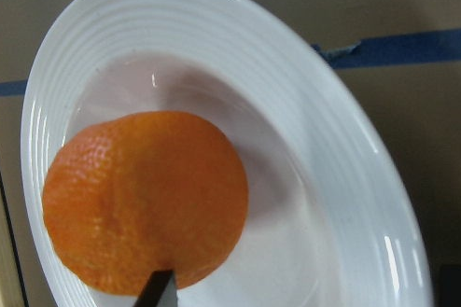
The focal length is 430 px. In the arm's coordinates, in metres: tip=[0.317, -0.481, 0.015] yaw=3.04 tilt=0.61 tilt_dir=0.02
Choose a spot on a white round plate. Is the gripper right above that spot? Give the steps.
White round plate: at (326, 266)
Going straight down, the gripper lands at: (316, 271)
Offset right in the picture ~ 0.006 m
Offset up in the picture ~ 0.006 m
Picture right, in the arm's axes = (cos(yaw), sin(yaw)) = (cos(3.04), sin(3.04)) = (-0.995, 0.101)
Picture up, in the arm's axes = (-sin(yaw), cos(yaw)) = (-0.101, -0.995)
Move = offset right * picture right + offset up * picture up = 0.006 * (-0.995, 0.101) + 0.006 * (-0.101, -0.995) = (-0.007, -0.005) m
New position = tip + move = (0.317, -0.481) + (-0.007, -0.005) = (0.310, -0.486) m
Distance to move = sqrt((-0.007)**2 + (-0.005)**2) = 0.009 m
Lined up (within 0.02 m)? 0.009 < 0.02, so yes
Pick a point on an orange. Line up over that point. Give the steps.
Orange: at (146, 193)
Going straight down, the gripper lands at: (316, 271)
Offset right in the picture ~ -0.034 m
Offset up in the picture ~ 0.040 m
Picture right, in the arm's axes = (cos(yaw), sin(yaw)) = (cos(3.04), sin(3.04)) = (-0.995, 0.101)
Picture up, in the arm's axes = (-sin(yaw), cos(yaw)) = (-0.101, -0.995)
Move = offset right * picture right + offset up * picture up = -0.034 * (-0.995, 0.101) + 0.040 * (-0.101, -0.995) = (0.030, -0.043) m
New position = tip + move = (0.317, -0.481) + (0.030, -0.043) = (0.347, -0.524) m
Distance to move = sqrt(0.030**2 + (-0.043)**2) = 0.052 m
Lined up before the move (within 0.02 m)? 0.052 >= 0.02, so no
